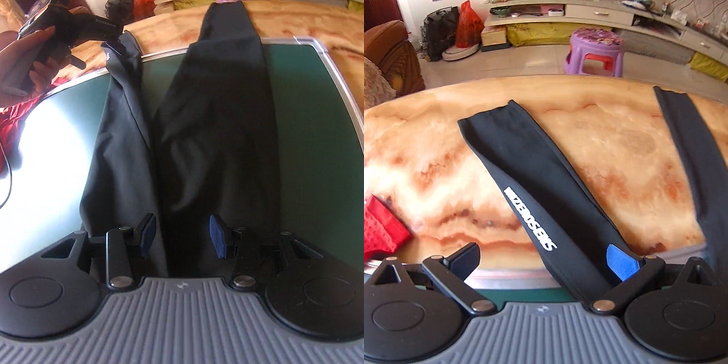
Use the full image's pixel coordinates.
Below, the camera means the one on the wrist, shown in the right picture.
- how far is the marble tabletop at x=625, y=146 from the spot at pixel x=668, y=65 in real life
- around 1585 millimeters
- hey which is further back, the marble tabletop at x=625, y=146 or the purple stool at x=594, y=50
- the purple stool
- what is distance of the spot at pixel x=556, y=250 to the camera
- around 161 millimeters
- Which one is more in the foreground, the spot at pixel x=572, y=270 or the spot at pixel x=461, y=45?
- the spot at pixel x=572, y=270
- What's the as-the-crow-flies distance from the purple stool at x=594, y=50 to the spot at pixel x=572, y=270?
- around 924 millimeters
- What's the camera depth reading for the spot at pixel x=634, y=81?
- around 303 millimeters
- Quick one: depth of the spot at pixel x=668, y=65?
- around 1225 millimeters
